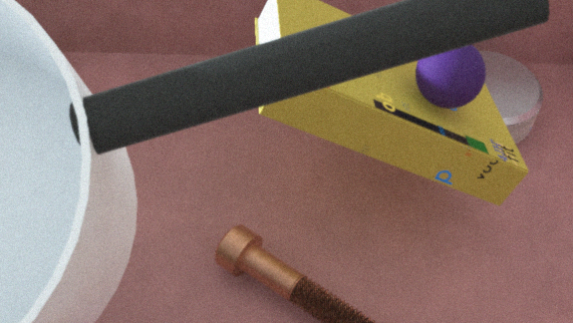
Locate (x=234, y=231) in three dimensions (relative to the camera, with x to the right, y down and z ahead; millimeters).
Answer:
(-33, 46, 471)

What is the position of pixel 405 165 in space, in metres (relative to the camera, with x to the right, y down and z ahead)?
(0.072, 0.003, 0.434)

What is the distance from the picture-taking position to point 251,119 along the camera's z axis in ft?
1.901

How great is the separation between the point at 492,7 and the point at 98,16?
0.420m

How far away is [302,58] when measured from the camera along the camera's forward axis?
0.252 metres

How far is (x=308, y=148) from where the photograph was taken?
1.842 ft

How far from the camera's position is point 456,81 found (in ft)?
1.385

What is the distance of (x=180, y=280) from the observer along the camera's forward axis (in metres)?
0.481

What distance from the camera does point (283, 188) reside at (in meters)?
0.534

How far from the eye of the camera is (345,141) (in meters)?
0.420

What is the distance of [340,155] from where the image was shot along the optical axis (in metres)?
0.558

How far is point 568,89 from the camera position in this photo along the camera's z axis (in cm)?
61.7

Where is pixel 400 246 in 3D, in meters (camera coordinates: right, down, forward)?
(0.080, 0.060, 0.504)
